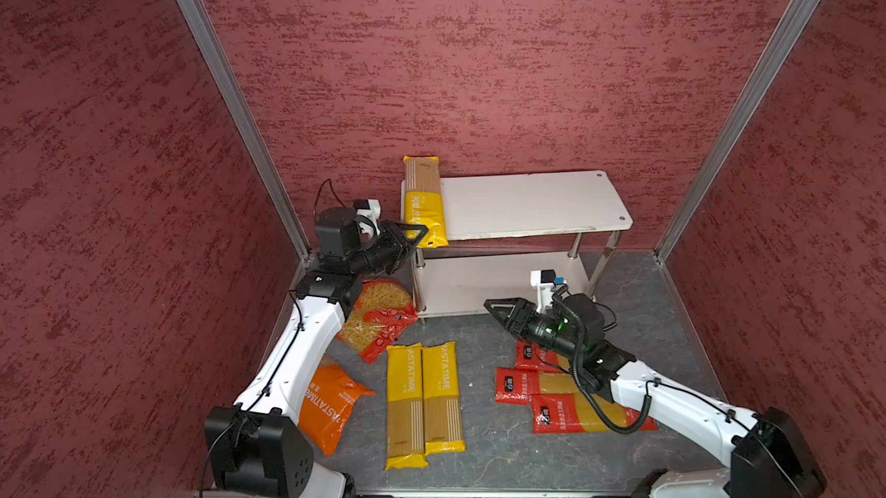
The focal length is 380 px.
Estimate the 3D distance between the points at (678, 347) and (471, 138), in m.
0.780
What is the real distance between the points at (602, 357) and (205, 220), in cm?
84.5
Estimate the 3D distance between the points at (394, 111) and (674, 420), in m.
0.855
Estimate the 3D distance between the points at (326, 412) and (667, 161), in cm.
107.0
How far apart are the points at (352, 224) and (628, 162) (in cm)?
78.6
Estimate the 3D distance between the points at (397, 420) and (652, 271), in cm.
89.5
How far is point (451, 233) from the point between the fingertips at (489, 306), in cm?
17.0
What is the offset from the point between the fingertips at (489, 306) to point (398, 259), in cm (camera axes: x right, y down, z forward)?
-17.1, -9.1, -7.6
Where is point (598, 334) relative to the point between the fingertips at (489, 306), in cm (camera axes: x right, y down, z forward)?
17.0, 3.8, -15.3
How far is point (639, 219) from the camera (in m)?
1.171
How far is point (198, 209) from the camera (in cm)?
78.2
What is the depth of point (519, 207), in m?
0.836
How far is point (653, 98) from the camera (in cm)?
88.4
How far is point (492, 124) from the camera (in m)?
0.921
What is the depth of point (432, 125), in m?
0.931
